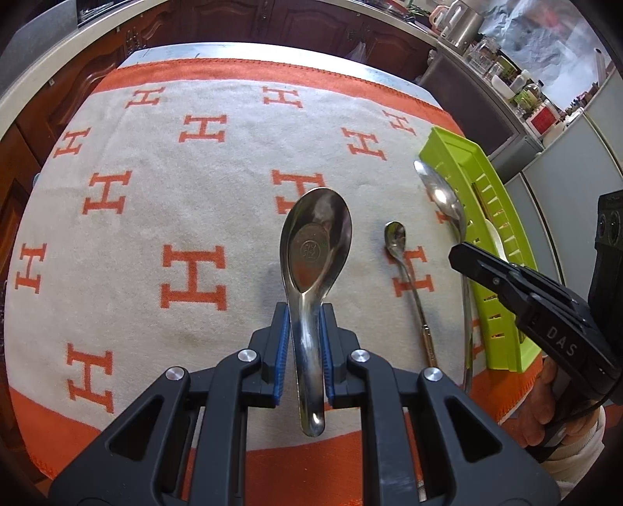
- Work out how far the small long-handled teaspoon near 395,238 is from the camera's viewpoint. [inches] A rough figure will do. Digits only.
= 8
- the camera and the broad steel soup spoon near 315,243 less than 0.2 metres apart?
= Yes.
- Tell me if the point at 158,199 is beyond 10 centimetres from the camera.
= Yes.
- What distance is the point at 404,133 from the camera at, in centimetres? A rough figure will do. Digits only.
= 29
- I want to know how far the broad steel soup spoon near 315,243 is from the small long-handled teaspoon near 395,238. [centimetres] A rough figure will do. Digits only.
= 10
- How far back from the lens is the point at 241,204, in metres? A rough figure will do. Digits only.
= 0.18
